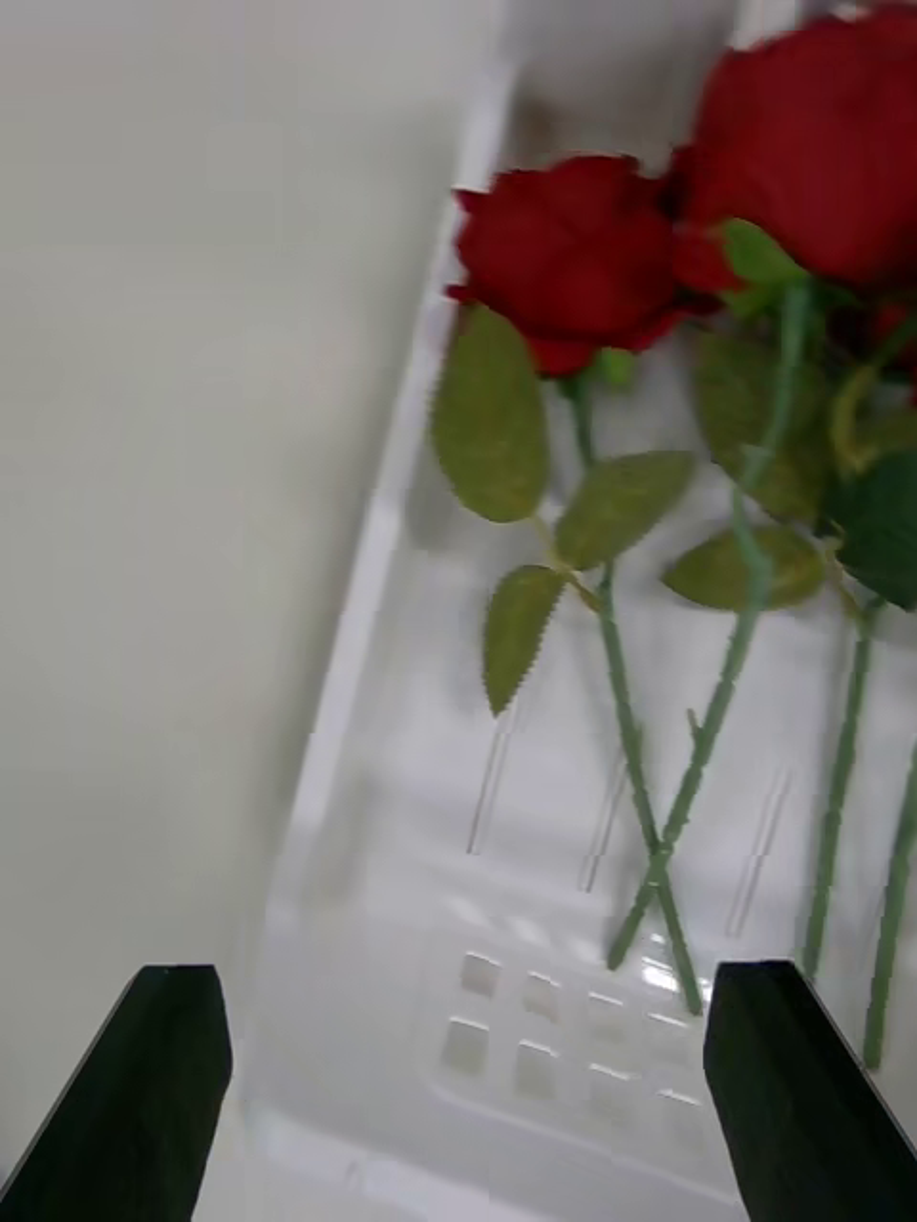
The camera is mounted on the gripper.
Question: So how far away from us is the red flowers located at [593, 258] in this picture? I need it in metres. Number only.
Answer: 0.218

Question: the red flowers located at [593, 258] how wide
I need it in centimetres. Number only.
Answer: 6.4

